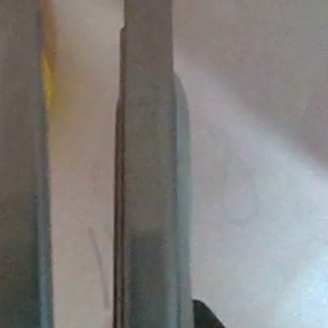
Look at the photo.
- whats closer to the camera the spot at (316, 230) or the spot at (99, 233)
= spot at (316, 230)
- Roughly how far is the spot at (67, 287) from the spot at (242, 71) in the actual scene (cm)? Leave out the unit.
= 9.2
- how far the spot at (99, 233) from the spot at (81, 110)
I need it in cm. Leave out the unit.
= 4.0
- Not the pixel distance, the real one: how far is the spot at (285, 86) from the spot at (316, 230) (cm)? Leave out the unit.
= 3.9
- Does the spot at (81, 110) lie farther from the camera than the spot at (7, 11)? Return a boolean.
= True
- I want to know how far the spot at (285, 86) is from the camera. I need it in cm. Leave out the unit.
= 16.5
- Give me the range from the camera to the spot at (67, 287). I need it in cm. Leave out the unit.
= 20.2
